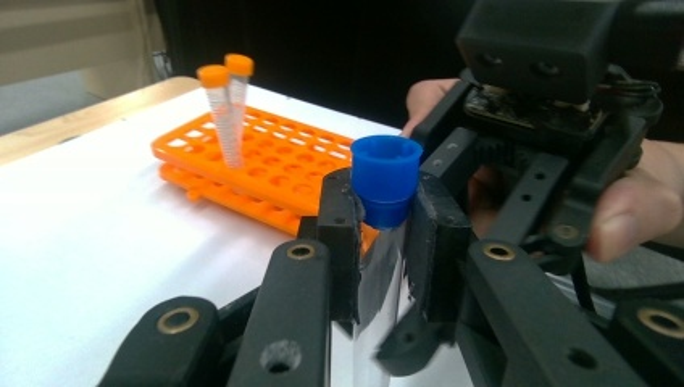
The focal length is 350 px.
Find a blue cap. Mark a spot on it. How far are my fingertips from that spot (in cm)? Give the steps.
Where the fingertips would meet: at (372, 199), depth ≈ 11.2 cm
Blue cap: at (381, 192), depth ≈ 8.8 cm
Ahead = object depth - fingertip depth = 8.8 - 11.2 = -2.4 cm
Right of the fingertips ≈ 0.0 cm
Down from the fingertips ≈ -0.2 cm
Straight-line distance = sqrt(ahead^2 + right^2 + down^2) = sqrt((-2.4)^2 + 0.0^2 + (-0.2)^2) = 2.4 cm
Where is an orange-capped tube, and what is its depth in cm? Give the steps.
Pixel: (212, 74)
Edge pixels: (210, 65), (241, 164)
Apparent size = sqrt((241 - 210)^2 + (164 - 65)^2) = 104 px
Actual size ≈ 8.3 cm
Depth = focal length * actual size / apparent size = 350 * 8.3 / 104 = 27.9 cm
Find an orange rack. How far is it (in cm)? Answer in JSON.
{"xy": [292, 152], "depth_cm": 33.4}
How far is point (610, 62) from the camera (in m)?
0.113
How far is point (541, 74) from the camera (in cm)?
12.1
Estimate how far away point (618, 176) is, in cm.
11.9
